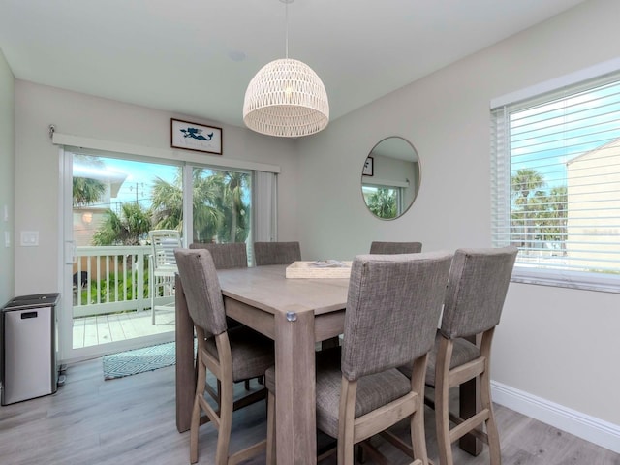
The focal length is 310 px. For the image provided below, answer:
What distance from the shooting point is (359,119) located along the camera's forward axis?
126 inches

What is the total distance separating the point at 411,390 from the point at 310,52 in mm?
2157

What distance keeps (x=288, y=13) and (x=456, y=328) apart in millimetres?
1870

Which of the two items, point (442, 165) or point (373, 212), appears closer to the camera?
point (442, 165)

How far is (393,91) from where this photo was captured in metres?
2.81

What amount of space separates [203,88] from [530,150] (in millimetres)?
2568

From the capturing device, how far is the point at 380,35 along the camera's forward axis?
2.02 metres

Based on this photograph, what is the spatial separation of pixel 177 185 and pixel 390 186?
7.54ft

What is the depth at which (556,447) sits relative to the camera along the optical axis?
166cm

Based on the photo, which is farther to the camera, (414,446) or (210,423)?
(210,423)

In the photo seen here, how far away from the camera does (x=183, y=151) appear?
3.31m

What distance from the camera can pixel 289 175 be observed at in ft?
13.4

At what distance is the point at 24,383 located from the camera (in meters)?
2.14

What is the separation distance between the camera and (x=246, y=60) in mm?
2314

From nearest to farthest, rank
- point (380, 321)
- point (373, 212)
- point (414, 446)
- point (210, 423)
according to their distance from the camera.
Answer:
point (380, 321) → point (414, 446) → point (210, 423) → point (373, 212)

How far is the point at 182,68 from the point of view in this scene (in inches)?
94.7

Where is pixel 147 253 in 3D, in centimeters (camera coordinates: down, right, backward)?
(26, -205, -397)

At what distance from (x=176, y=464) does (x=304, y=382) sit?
1068 mm

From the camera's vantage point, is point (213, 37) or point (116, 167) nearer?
point (213, 37)

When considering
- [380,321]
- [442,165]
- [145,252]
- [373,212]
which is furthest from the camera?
[145,252]

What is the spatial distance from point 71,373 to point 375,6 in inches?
136

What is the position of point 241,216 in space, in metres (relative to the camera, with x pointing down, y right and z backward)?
(-0.20, -0.83, -3.83)

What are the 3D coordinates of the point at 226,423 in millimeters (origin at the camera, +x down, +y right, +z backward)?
(810, -355, -1328)
